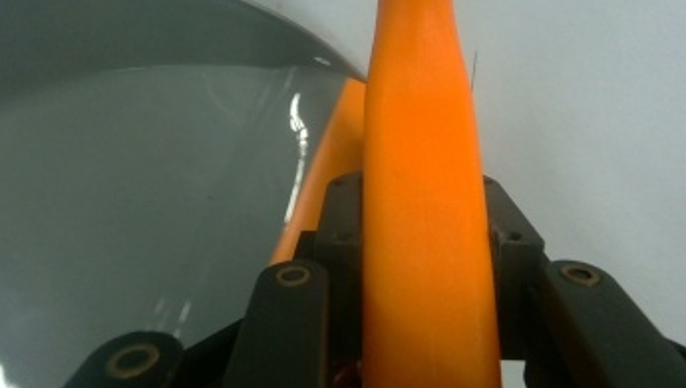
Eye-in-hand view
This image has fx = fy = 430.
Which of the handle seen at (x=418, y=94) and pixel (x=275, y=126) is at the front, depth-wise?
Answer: The handle seen at (x=418, y=94).
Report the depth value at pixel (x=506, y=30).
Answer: 164 millimetres.
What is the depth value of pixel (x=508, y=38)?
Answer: 163 millimetres.
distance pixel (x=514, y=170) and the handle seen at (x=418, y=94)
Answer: 78 millimetres.
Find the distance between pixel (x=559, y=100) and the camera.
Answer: 154 millimetres.
